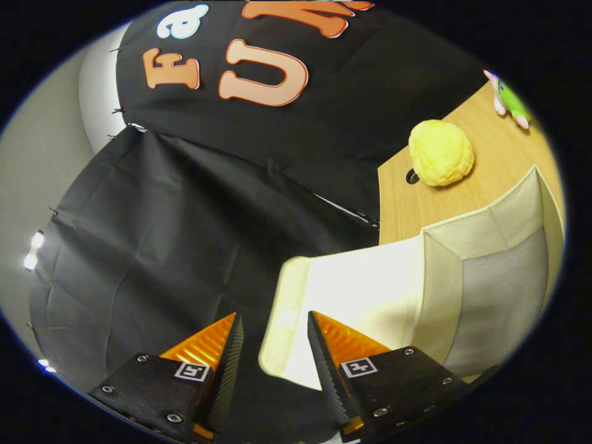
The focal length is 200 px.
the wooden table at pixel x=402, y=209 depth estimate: 20.4 in.
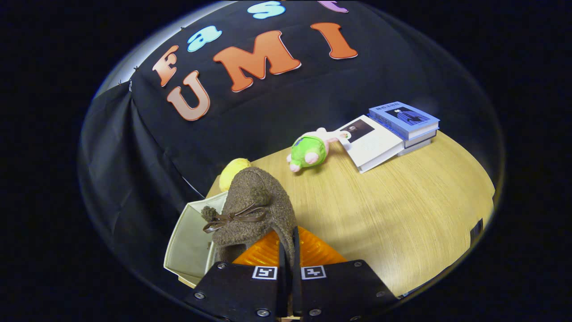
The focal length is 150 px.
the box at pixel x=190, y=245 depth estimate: 10.5 in.
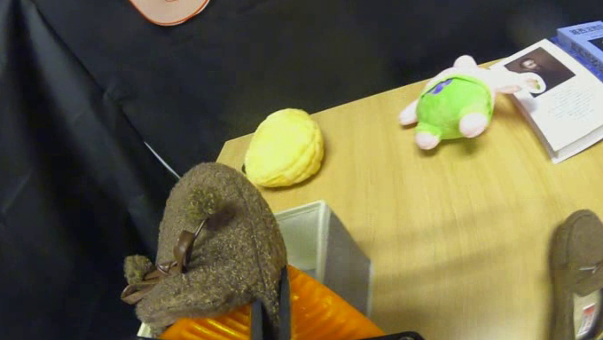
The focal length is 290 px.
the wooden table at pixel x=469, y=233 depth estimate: 12.9 in.
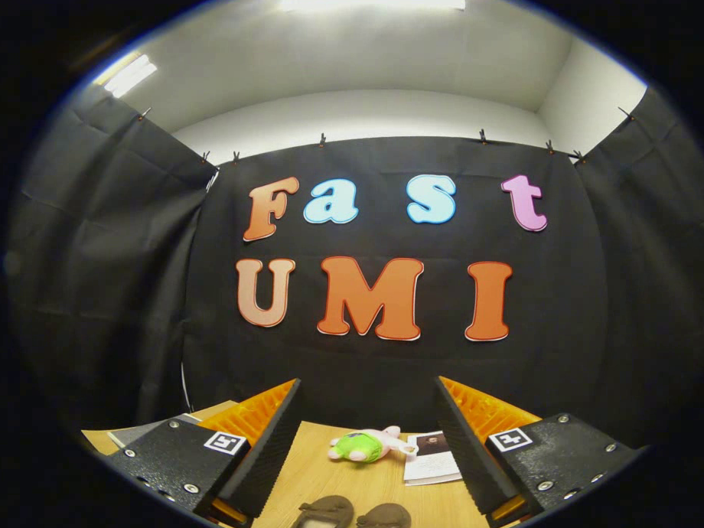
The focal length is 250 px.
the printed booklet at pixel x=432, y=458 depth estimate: 15.2 in.
